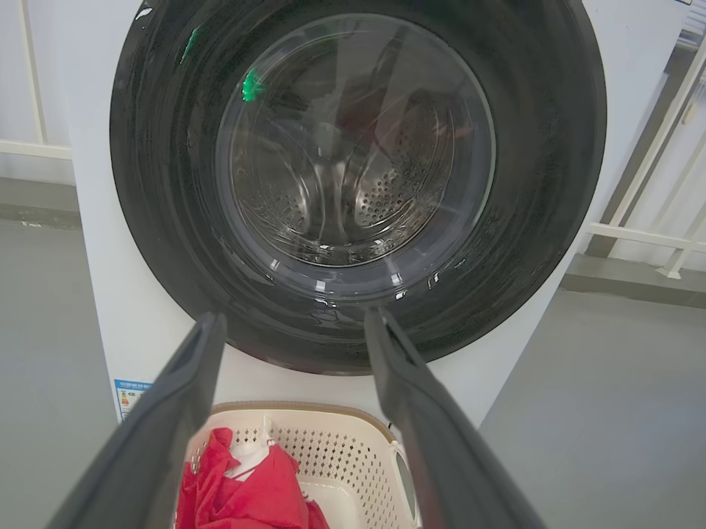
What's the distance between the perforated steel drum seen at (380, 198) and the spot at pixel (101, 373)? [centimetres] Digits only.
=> 58.6
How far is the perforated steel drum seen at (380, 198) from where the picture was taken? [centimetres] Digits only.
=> 43.3
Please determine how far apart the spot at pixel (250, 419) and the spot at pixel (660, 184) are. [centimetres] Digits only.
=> 141.7
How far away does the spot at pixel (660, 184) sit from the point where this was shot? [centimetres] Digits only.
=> 123.9
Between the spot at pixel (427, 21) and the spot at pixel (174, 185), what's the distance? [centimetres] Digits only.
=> 26.9
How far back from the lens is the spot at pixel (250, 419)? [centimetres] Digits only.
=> 48.7
